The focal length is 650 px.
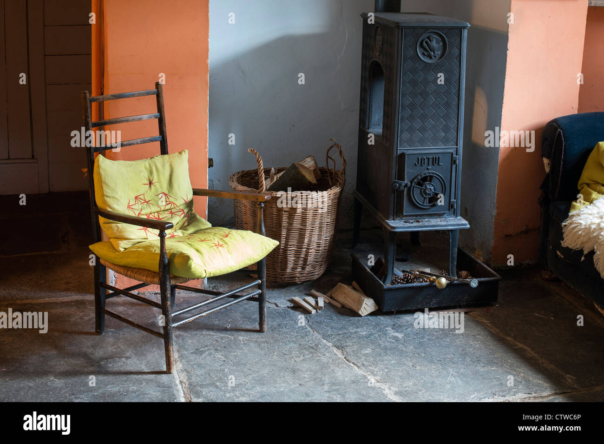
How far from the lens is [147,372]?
2830mm

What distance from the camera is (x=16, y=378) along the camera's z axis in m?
2.73

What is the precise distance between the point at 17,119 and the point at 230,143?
190cm

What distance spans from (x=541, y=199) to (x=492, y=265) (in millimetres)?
513

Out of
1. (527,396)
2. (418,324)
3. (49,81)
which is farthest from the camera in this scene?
(49,81)

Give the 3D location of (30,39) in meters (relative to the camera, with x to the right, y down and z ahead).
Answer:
(-2.04, -1.37, 4.89)

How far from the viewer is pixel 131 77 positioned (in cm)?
339

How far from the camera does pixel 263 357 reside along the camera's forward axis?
299cm

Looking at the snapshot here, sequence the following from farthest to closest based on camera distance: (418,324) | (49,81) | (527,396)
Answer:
(49,81)
(418,324)
(527,396)

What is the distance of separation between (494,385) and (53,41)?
159 inches

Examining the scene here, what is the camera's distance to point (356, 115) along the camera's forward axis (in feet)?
14.7

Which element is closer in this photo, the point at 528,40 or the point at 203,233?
the point at 203,233

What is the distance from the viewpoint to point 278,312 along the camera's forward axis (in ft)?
11.4

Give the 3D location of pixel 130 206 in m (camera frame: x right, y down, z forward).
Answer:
(-0.79, -0.07, 3.01)

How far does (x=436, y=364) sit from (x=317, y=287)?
1.01 metres

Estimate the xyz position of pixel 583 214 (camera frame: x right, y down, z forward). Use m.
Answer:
(1.45, -0.04, 3.35)

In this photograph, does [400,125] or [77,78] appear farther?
[77,78]

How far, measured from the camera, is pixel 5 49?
488 cm

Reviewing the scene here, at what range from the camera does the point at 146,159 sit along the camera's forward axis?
3.14 metres

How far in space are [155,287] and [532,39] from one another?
260 cm

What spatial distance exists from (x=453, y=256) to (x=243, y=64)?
180 centimetres

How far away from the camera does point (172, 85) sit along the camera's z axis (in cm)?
345

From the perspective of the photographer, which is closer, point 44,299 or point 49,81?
point 44,299
